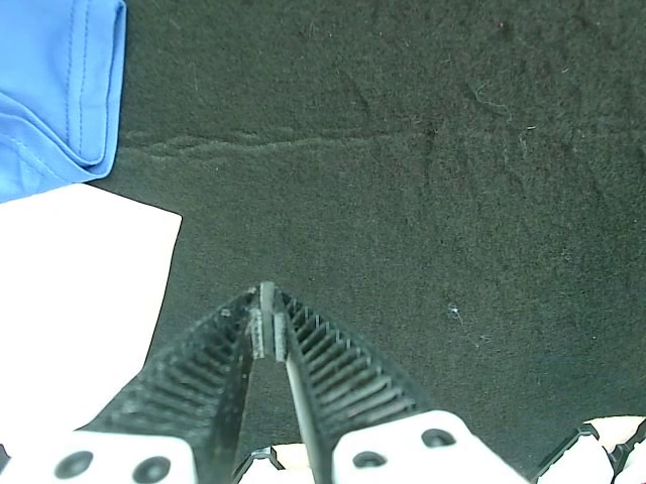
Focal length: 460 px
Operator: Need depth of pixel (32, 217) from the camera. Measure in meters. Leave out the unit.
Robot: 0.239
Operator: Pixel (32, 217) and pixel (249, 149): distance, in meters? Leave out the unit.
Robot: 0.117
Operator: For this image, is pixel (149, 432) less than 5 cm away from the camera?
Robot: No
